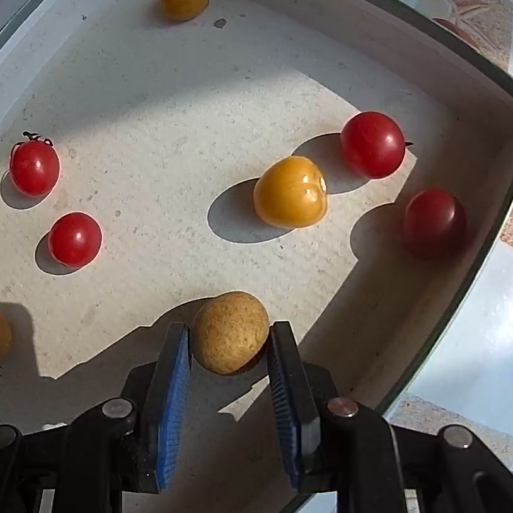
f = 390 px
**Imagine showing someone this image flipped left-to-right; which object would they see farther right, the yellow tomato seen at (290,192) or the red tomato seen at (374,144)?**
the yellow tomato

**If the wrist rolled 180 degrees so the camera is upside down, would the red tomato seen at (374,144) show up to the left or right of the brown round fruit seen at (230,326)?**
left

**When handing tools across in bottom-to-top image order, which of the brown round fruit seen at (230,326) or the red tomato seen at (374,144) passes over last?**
the red tomato

